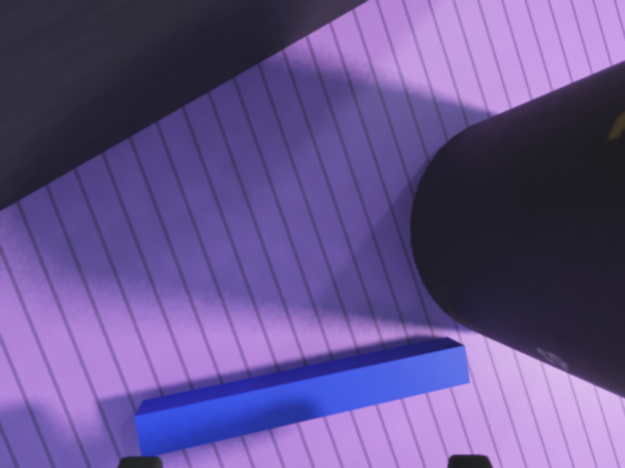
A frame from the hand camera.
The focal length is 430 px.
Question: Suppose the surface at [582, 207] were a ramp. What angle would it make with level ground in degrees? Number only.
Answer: 90

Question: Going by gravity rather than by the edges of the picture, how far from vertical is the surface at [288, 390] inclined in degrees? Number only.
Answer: 90

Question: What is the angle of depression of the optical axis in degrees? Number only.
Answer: 80

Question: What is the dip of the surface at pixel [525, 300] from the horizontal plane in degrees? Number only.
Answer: 90

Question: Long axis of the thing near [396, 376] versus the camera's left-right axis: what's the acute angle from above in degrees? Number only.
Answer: 9

